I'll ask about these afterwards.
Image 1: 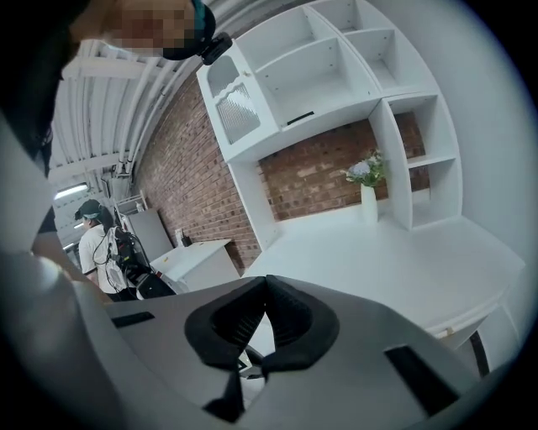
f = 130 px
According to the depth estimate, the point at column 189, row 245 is 142 centimetres from the camera.
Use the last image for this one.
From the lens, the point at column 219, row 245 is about 107 centimetres away.
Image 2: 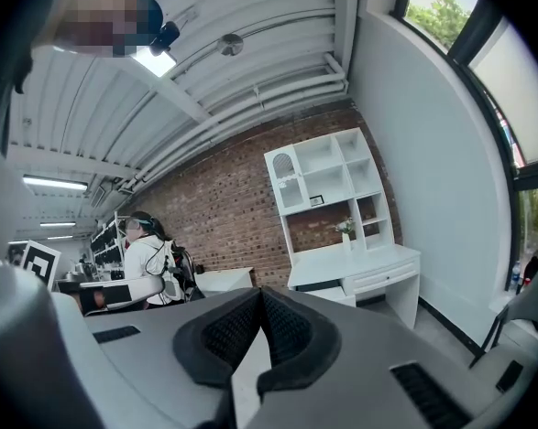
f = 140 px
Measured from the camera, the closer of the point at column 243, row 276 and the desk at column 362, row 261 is the desk at column 362, row 261.
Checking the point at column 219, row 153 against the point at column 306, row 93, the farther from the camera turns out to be the point at column 219, row 153.
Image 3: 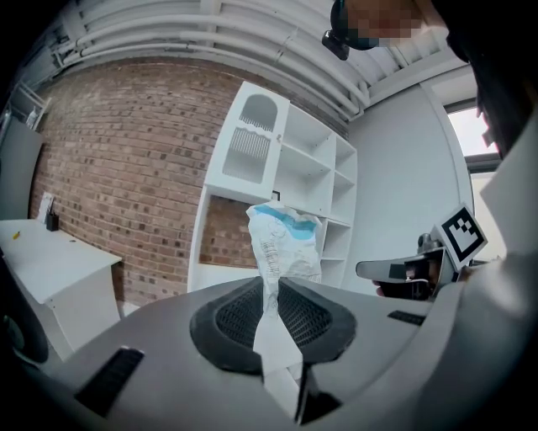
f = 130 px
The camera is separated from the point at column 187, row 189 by 70 centimetres.
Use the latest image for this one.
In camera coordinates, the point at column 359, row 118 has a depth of 116 centimetres.
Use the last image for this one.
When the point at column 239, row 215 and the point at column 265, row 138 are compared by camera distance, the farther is the point at column 239, row 215.
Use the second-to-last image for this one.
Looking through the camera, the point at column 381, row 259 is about 84 centimetres away.
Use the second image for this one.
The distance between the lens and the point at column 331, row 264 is 105 centimetres.
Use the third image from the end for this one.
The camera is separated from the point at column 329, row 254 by 46 centimetres.
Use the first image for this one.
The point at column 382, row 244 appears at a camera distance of 37 centimetres.
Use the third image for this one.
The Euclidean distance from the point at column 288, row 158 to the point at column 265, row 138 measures 23 centimetres.
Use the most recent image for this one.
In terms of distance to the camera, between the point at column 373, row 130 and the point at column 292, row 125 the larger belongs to the point at column 373, row 130.
